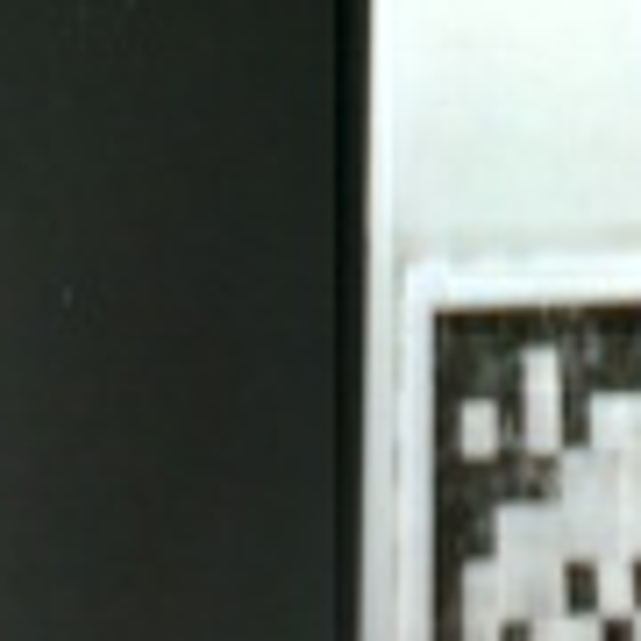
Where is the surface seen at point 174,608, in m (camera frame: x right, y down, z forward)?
(-0.023, 0.026, 0.194)

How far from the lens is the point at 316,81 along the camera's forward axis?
0.219 m

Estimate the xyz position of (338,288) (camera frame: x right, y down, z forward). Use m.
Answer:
(0.003, -0.003, 0.206)

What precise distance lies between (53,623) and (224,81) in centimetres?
6.4

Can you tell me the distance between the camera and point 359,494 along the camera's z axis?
19.5cm

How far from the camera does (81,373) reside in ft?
0.682

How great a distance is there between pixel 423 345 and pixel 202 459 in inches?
4.63

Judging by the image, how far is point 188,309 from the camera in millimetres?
209

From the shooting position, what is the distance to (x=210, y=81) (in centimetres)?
22.2

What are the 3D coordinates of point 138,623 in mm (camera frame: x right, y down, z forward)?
(-29, 28, 194)

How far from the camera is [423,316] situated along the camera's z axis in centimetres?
8.7

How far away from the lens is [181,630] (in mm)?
193

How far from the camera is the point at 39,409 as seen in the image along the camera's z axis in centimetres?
20.7

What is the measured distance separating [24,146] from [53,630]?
5.5 cm

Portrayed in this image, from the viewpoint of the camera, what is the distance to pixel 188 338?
8.15 inches
